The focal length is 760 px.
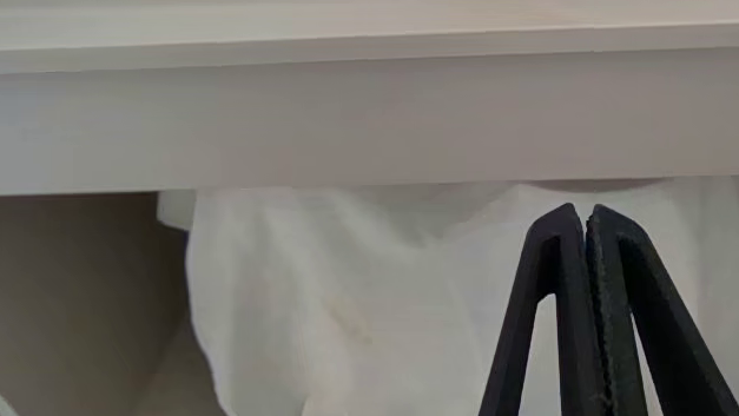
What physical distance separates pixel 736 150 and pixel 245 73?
282 mm

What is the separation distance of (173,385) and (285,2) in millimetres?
573

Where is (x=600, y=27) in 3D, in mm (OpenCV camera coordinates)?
(119, -93, 388)

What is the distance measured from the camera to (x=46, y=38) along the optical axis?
1.535ft

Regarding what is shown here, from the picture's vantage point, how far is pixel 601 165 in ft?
1.472

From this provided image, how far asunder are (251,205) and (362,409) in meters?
0.225

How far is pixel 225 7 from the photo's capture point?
0.467m

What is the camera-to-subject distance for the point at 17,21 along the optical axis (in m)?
0.489

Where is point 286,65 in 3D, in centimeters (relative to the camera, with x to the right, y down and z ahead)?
(-4.1, -7.6, 44.0)

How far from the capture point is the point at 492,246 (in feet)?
2.078

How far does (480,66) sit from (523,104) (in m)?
0.033

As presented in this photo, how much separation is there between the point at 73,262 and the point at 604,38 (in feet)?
1.983

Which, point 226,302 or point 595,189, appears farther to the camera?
point 226,302

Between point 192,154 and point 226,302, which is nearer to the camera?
point 192,154

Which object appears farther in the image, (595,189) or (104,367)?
(104,367)

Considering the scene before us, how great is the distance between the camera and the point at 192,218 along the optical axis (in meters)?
0.747

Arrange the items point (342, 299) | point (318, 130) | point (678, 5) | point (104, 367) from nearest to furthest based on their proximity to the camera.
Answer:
1. point (678, 5)
2. point (318, 130)
3. point (342, 299)
4. point (104, 367)

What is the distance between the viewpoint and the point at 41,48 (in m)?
0.459

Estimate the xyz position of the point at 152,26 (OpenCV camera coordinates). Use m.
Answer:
(-0.114, -0.098, 0.460)

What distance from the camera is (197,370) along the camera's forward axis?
3.013 feet

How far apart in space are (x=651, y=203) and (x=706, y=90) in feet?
0.607

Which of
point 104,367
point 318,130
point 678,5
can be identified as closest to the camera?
point 678,5

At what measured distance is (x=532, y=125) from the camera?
43.8 cm
